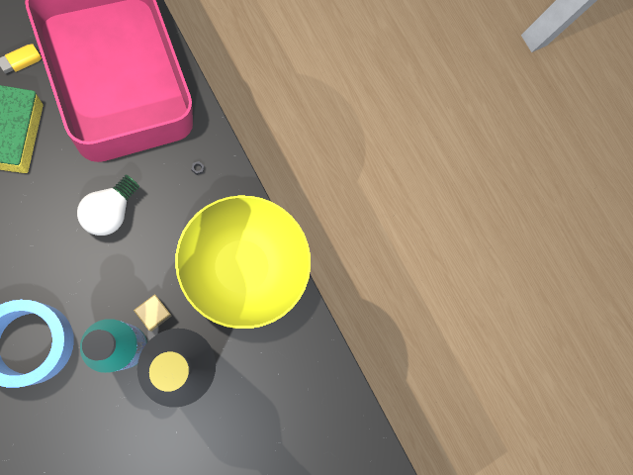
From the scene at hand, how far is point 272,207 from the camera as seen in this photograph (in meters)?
0.71

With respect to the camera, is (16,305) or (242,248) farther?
(242,248)

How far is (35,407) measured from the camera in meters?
0.65

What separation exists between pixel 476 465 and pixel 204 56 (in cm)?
136.3

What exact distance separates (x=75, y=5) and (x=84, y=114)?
0.16 meters

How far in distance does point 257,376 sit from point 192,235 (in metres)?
0.21

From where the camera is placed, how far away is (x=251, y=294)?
2.384 ft

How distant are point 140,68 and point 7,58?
17.7cm

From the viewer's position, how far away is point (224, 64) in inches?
59.84

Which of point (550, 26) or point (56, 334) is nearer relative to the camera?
point (56, 334)

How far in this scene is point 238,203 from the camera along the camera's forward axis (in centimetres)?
71.0

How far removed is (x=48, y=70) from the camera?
2.209ft

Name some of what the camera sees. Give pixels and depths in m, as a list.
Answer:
- bulb [106, 208]: 0.661 m
- plug [19, 58]: 0.717 m
- bin [112, 74]: 0.753 m

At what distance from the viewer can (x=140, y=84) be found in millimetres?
759

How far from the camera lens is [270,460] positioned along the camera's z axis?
691 millimetres

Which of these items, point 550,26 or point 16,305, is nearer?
point 16,305

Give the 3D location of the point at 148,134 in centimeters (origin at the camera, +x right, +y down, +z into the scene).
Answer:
(-22.5, -13.9, 69.9)

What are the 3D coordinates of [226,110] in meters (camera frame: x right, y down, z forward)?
(-0.256, -0.362, 1.493)
